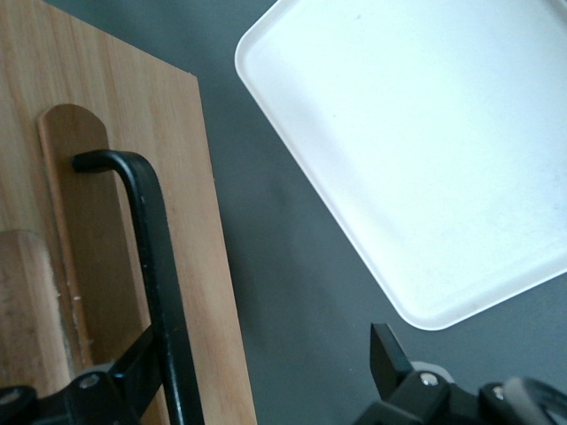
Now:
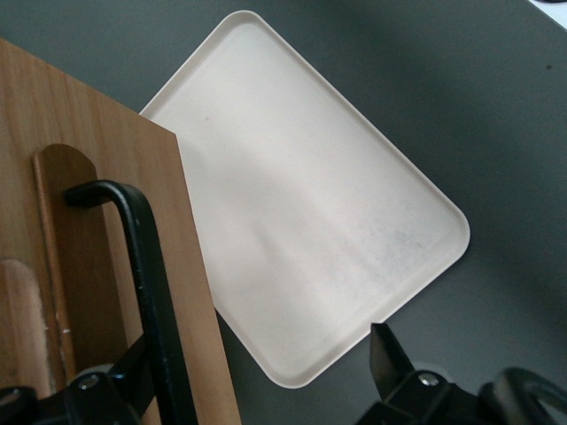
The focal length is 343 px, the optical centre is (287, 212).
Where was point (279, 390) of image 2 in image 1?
[411, 329]
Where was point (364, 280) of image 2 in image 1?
[532, 229]
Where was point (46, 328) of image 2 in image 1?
moved
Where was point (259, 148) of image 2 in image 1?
[423, 61]
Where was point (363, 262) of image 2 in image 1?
[536, 209]
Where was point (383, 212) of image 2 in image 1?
out of view
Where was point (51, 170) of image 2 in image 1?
moved
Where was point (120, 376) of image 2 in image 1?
on the gripper
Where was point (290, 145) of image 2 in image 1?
[466, 61]
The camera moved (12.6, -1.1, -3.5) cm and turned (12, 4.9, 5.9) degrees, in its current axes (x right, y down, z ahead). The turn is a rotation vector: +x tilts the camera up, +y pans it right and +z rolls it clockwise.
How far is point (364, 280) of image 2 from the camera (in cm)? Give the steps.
In image 1: (532, 229)
Lens distortion: small
Without the rotation = (532, 229) rotated by (-12, -4.9, -5.9) degrees = (499, 276)
Shift in x = 499 - 364 = 135 px
Pixels from centre = 499 - 287 = 212 px
Depth = (focal length × move right - pixels from centre × move ahead) / shift = (343 × 12.6 - 212 × (-3.5)) / 135 = (4321.8 - (-742)) / 135 = 5063.8 / 135 = 37.5 cm
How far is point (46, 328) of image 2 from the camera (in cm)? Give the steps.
In image 1: it moved, so can't triangulate
Estimated depth ≈ 11.8 cm
